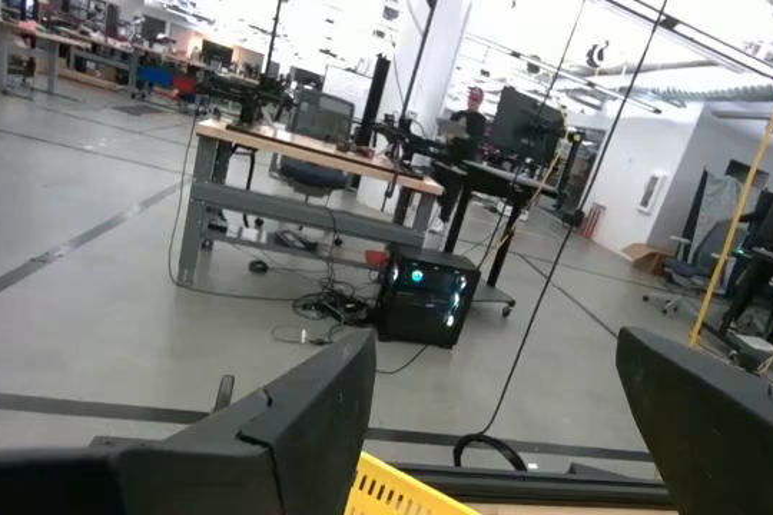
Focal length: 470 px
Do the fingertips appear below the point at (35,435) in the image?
no

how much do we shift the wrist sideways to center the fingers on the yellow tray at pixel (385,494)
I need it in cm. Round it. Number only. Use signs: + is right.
-6

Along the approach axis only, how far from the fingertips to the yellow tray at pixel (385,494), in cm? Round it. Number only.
14

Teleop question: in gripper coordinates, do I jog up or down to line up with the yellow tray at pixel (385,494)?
down

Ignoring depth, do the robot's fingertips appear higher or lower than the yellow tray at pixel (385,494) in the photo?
higher

